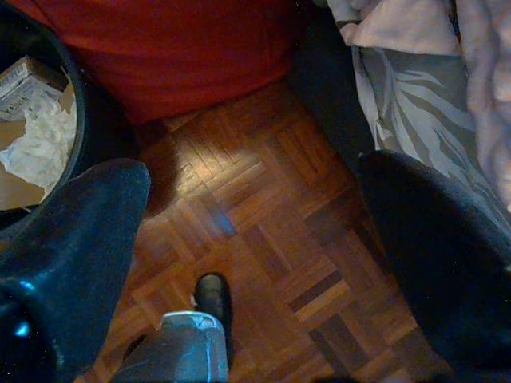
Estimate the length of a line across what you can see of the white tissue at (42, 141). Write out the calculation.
True size ≈ 11.8 cm
Opposite edges: (22, 178), (61, 109)
Size in pixels = sqrt((61 - 22)^2 + (178 - 109)^2) = 79 px
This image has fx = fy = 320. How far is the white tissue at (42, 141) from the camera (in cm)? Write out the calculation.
Depth = focal length * true size / size in pixels = 320 * 11.8 / 79 = 47.8 cm
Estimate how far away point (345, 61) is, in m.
0.411
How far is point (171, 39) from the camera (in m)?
0.421
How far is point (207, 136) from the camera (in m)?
0.640
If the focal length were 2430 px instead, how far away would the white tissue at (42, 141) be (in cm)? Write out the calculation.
Depth = focal length * true size / size in pixels = 2430 * 11.8 / 79 = 363.0 cm
